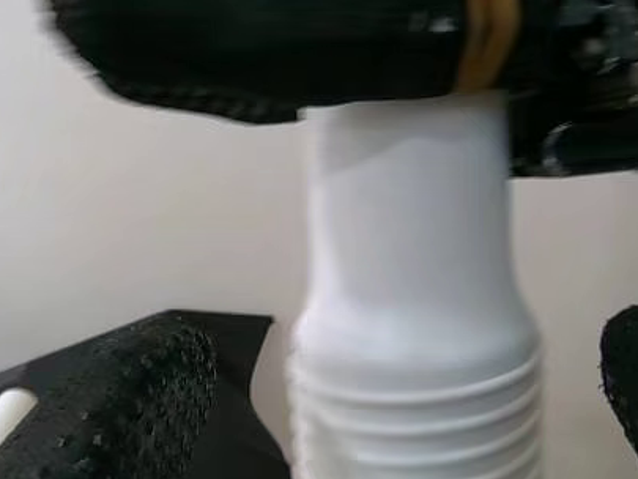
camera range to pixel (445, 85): 8 cm
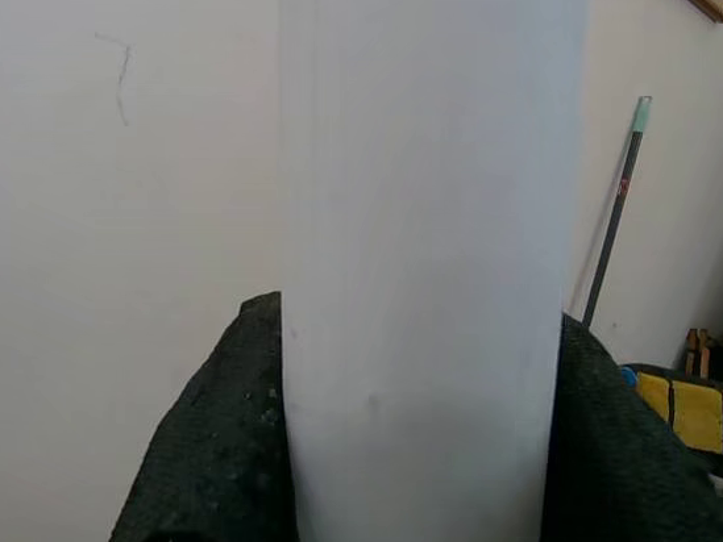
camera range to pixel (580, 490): 6 cm
